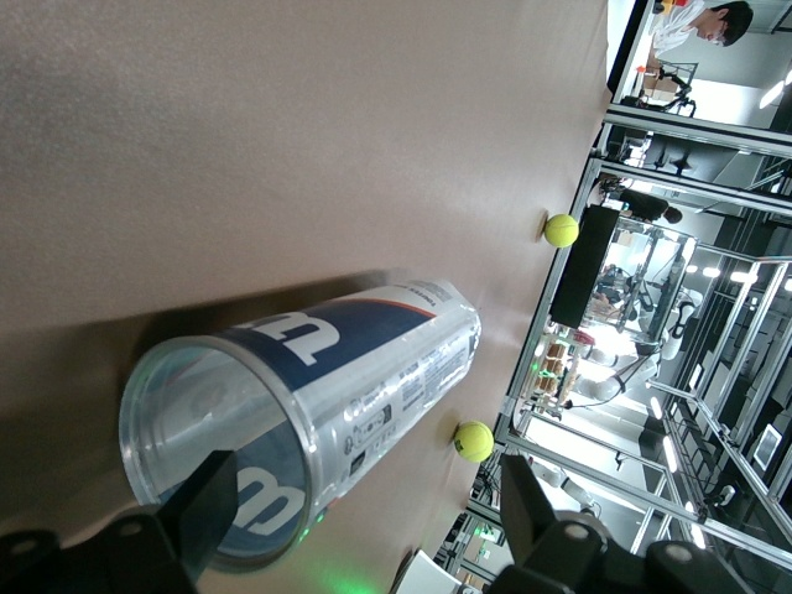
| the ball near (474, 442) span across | 0.06 metres. |
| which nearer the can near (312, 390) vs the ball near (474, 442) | The can. |
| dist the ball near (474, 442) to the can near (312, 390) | 0.70 metres. |
